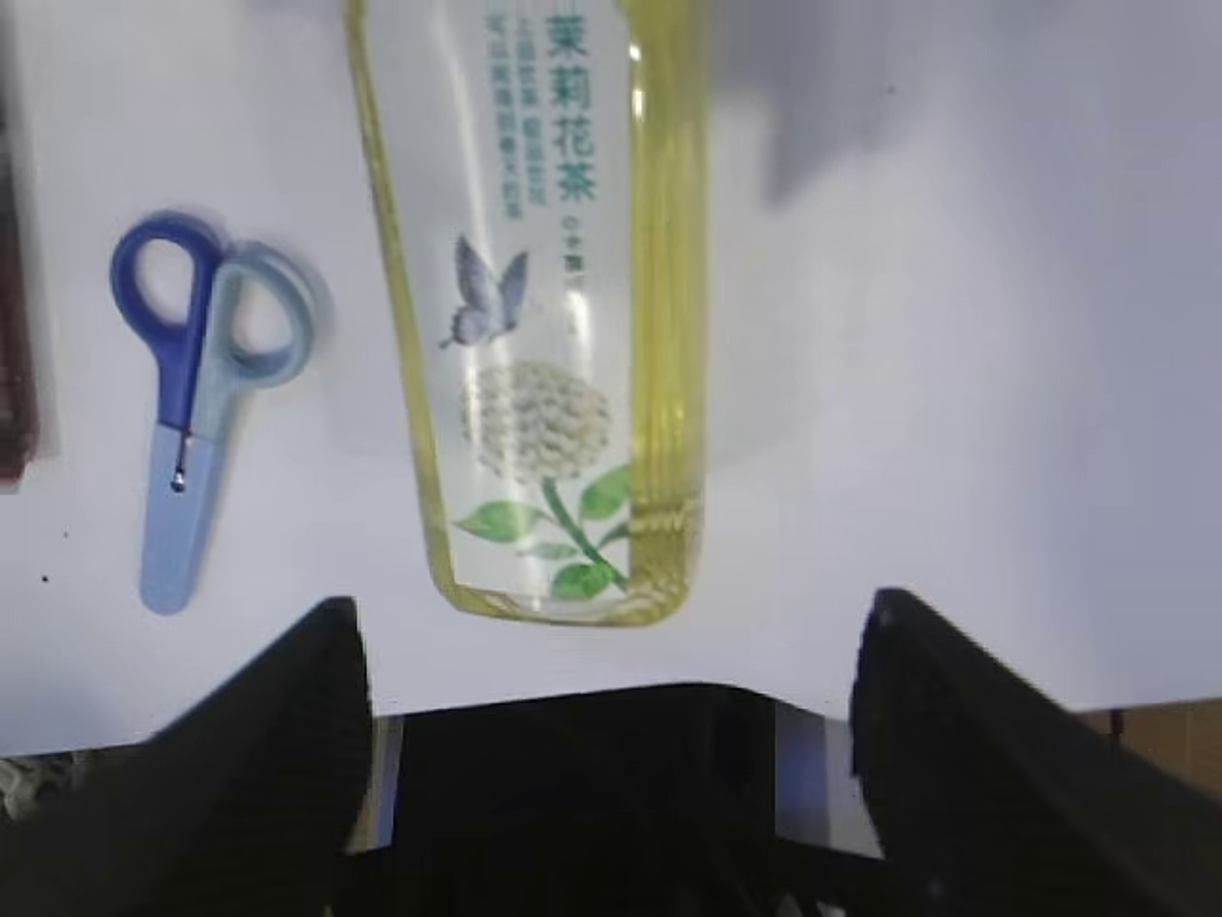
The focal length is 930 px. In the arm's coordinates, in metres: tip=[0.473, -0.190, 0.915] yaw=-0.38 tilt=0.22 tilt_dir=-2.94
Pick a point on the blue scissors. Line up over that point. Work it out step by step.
Blue scissors: at (205, 371)
Where the gripper would land: (662, 381)
Error right in the picture ≈ -0.122 m
Error up in the picture ≈ -0.032 m
Picture right, in the arm's axes = (cos(yaw), sin(yaw)) = (cos(-0.38), sin(-0.38)) = (0.929, -0.371)
Picture up, in the arm's axes = (-sin(yaw), cos(yaw)) = (0.371, 0.929)
Move = error right × picture right + error up × picture up = -0.122 × (0.929, -0.371) + (-0.032) × (0.371, 0.929) = (-0.125, 0.016) m
New position = tip + move = (0.473, -0.190) + (-0.125, 0.016) = (0.348, -0.174) m
Length of the move = √((-0.125)² + 0.016²) = 0.126 m
Already lined up (within 0.02 m)? 0.126 ≥ 0.02, so no
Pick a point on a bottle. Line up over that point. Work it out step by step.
Bottle: at (531, 125)
Where the gripper would land: (662, 381)
Error right in the picture ≈ -0.023 m
Error up in the picture ≈ 0.047 m
Picture right, in the arm's axes = (cos(yaw), sin(yaw)) = (cos(-0.38), sin(-0.38)) = (0.929, -0.371)
Picture up, in the arm's axes = (-sin(yaw), cos(yaw)) = (0.371, 0.929)
Move = error right × picture right + error up × picture up = -0.023 × (0.929, -0.371) + 0.047 × (0.371, 0.929) = (-0.004, 0.052) m
New position = tip + move = (0.473, -0.190) + (-0.004, 0.052) = (0.469, -0.138) m
Length of the move = √((-0.004)² + 0.052²) = 0.052 m
Already lined up (within 0.02 m)? 0.052 ≥ 0.02, so no
